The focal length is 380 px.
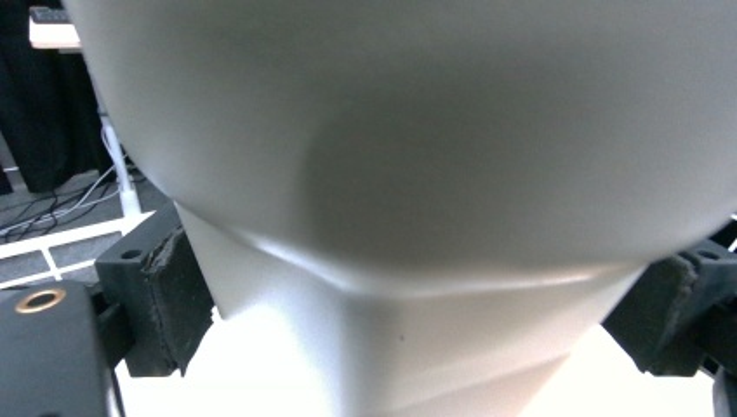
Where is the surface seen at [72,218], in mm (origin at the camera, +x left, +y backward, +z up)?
(1227, -1547, -38)

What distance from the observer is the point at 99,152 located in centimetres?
176.3

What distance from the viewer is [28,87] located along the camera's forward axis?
148.5 centimetres

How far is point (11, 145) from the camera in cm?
149.6

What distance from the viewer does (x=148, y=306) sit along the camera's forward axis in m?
0.071

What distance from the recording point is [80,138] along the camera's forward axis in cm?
171.3

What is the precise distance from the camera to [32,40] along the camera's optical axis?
104.6 centimetres

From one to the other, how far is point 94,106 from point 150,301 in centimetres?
204.4

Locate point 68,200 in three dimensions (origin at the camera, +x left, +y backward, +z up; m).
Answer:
(1.304, -1.625, 0.035)

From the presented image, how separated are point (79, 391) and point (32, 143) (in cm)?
204.2

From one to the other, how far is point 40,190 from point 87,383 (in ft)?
6.877

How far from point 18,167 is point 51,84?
0.375 meters

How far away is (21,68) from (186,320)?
6.490 feet

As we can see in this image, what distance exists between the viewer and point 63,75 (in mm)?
1577

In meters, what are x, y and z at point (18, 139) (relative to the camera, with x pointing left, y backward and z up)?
(1.406, -1.503, 0.277)

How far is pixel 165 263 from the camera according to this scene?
0.071m

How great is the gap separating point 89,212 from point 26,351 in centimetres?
190.1

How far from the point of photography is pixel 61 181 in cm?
167.3
